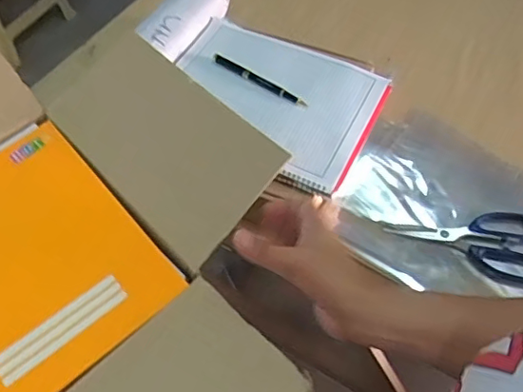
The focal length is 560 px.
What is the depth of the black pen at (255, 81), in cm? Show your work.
Edges: (213, 56), (306, 105)
Real size across the view ≈ 14.5 cm
Size in pixels = √((306 − 213)² + (105 − 56)²) = 105 px
Distance = focal length × real size ÷ size in pixels = 560 × 14.5 ÷ 105 = 77.3 cm
